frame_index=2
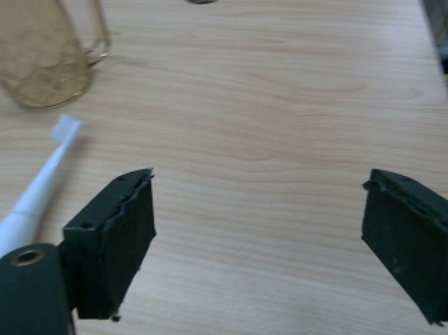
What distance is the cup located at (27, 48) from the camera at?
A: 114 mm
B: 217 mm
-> B
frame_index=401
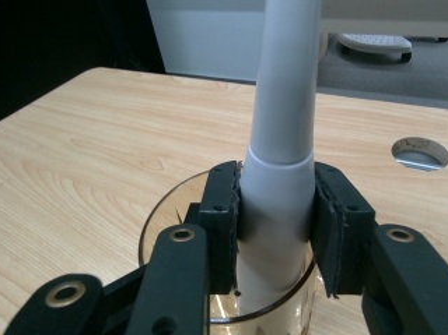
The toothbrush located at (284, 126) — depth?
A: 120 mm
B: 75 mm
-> B
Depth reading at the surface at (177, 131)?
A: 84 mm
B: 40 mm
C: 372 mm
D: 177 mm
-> C
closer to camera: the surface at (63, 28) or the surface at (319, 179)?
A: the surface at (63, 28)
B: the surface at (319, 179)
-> B
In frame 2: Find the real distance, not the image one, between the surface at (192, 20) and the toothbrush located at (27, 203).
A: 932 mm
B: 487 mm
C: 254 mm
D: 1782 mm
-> C
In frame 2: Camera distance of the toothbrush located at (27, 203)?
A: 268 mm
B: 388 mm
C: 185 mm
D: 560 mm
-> C
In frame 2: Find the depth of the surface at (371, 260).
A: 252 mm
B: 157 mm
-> B
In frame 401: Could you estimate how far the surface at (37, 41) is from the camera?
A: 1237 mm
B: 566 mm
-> A
